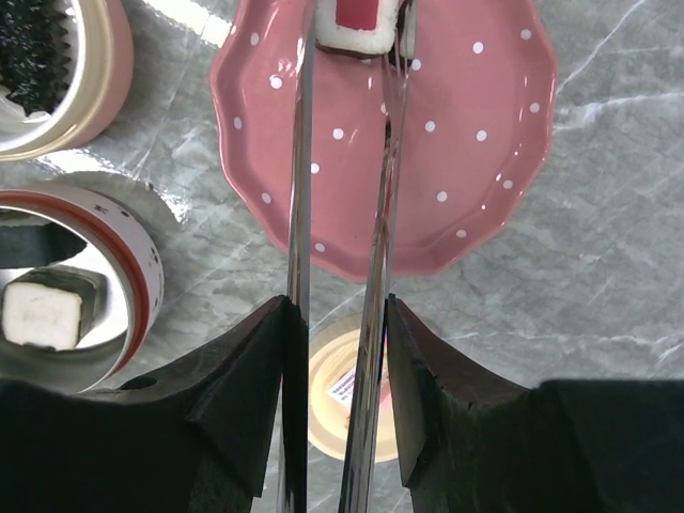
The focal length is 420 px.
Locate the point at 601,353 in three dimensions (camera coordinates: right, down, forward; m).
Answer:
(0.202, 0.080, 0.336)

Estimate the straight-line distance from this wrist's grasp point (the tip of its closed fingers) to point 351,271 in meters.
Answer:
0.114

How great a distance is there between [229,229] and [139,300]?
0.228 feet

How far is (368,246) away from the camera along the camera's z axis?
271 mm

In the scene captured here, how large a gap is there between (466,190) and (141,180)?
200 millimetres

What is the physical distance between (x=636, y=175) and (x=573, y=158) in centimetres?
5.2

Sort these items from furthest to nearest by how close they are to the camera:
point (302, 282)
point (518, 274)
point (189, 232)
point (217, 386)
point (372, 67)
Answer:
point (518, 274) → point (189, 232) → point (372, 67) → point (302, 282) → point (217, 386)

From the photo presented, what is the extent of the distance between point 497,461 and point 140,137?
0.258 metres

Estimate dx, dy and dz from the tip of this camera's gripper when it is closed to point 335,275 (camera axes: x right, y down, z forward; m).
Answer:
(-0.005, -0.004, 0.137)

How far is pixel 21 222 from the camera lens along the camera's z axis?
0.206m

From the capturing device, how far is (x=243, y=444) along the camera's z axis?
0.092 m

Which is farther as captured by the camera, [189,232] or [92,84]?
[189,232]

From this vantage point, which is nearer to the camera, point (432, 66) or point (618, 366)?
point (432, 66)

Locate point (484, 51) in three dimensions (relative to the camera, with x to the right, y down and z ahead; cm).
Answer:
(7.9, -11.8, 24.4)

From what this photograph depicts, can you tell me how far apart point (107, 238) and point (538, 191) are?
265 mm

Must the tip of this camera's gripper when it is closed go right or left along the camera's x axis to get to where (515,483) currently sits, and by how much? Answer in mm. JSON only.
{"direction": "right", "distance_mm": 22}

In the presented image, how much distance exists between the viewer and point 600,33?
259mm

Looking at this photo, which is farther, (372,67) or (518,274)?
(518,274)

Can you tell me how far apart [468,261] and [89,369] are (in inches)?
9.89

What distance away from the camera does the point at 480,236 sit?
267mm

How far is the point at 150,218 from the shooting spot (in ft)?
0.847

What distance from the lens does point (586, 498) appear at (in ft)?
0.097

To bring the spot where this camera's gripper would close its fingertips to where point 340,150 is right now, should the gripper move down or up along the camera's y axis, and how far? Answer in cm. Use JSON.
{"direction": "up", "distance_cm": 8.1}

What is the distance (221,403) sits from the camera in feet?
0.254

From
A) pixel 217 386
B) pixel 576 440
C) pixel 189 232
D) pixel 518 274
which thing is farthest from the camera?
pixel 518 274

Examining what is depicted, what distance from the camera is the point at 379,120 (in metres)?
0.249

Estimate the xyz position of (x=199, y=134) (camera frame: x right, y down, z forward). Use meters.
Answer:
(-0.089, -0.071, 0.247)
